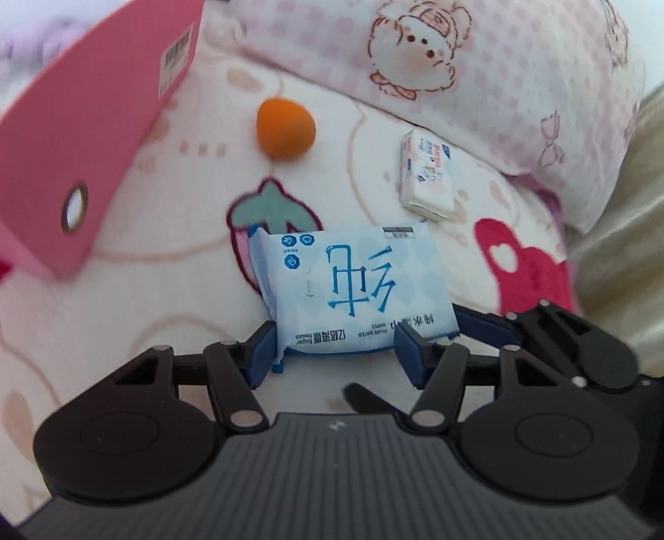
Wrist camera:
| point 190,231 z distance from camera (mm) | 165 |
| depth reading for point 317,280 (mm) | 157 |
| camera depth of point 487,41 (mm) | 245 |
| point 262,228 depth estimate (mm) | 169 |
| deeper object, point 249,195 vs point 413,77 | point 413,77 |
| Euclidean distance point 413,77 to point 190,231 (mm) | 249 |
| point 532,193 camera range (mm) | 348 |
